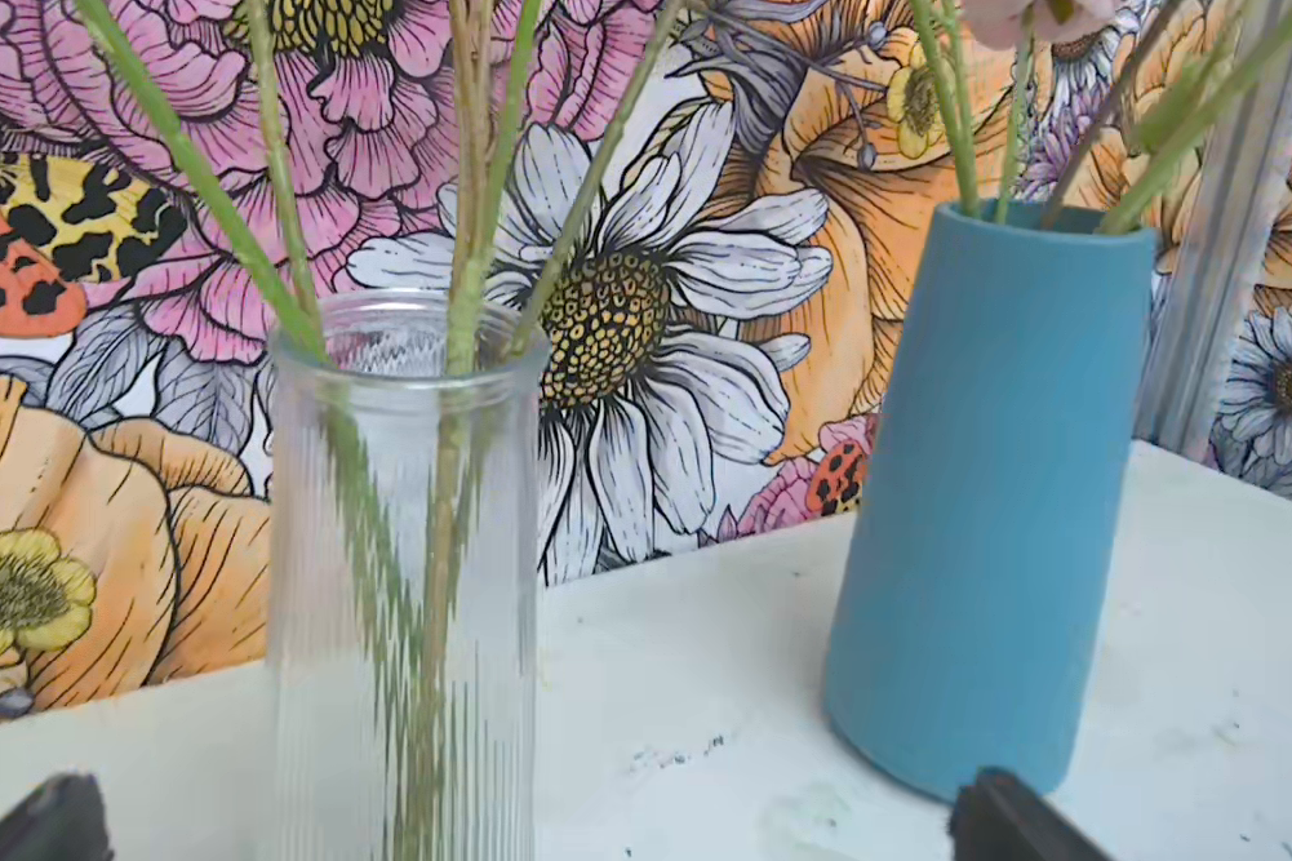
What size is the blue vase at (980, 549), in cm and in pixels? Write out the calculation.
Physical size ≈ 20.8 cm
Edge pixels: (932, 794), (1044, 233)
Size in the image = √((1044 − 932)² + (794 − 233)²) = 572 px
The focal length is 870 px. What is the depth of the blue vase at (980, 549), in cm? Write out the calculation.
Distance = focal length × physical size / size in the image = 870 × 20.8 / 572 = 31.6 cm
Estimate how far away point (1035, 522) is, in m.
0.311
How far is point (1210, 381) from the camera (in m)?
0.719
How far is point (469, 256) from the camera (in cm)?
21.1
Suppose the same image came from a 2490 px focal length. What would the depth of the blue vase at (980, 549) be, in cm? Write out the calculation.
Distance = focal length × physical size / size in the image = 2490 × 20.8 / 572 = 90.5 cm
